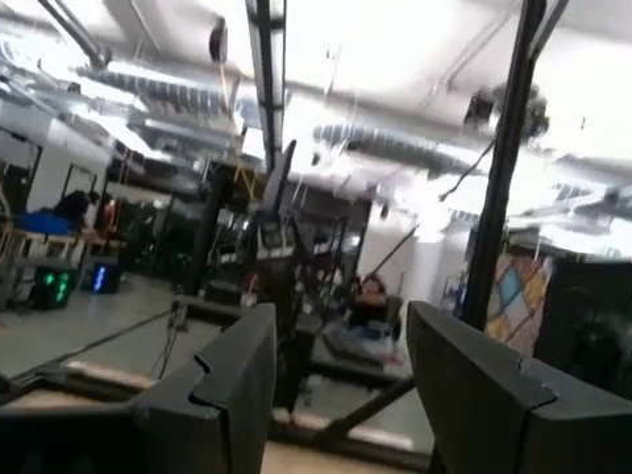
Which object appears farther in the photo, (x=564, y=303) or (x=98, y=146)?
(x=98, y=146)

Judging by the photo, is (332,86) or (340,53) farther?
(332,86)

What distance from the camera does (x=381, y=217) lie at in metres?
5.458

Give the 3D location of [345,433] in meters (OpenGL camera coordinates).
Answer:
(0.052, -0.351, -0.756)

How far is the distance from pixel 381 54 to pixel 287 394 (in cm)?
334.9

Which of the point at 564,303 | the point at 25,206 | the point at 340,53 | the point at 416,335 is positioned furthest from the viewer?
the point at 25,206

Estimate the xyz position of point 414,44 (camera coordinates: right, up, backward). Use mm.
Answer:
(808, 1594, -3554)

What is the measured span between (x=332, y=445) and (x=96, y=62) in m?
4.824

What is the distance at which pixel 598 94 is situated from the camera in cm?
350.1

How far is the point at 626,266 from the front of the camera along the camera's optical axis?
299.5 centimetres

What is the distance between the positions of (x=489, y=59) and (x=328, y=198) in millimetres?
2546

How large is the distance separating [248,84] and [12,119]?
2.960 m

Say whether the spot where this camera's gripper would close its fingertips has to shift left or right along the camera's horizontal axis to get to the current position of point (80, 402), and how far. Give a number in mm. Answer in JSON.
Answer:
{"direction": "left", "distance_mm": 398}

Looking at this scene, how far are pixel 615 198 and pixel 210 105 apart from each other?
4.397 meters

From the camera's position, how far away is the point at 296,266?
2.283ft

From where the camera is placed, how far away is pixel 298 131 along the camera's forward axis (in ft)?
16.017

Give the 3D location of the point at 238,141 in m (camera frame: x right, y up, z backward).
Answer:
(-1.000, 1.232, -5.497)

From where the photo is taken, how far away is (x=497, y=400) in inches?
2.57

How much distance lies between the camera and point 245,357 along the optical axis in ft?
0.237

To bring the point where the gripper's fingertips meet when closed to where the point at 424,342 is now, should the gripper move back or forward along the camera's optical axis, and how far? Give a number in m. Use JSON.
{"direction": "back", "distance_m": 0.018}

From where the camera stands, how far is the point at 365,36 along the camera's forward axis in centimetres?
357.1

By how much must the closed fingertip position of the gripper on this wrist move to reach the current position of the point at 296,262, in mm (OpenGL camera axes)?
(-38, -21, -574)

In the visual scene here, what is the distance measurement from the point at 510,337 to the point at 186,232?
4.068 meters

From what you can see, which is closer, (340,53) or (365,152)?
(340,53)

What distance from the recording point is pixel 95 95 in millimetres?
5113

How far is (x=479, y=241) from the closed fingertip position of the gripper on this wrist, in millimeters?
756

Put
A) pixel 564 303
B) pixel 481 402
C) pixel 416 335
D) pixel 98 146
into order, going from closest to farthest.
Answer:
pixel 481 402, pixel 416 335, pixel 564 303, pixel 98 146
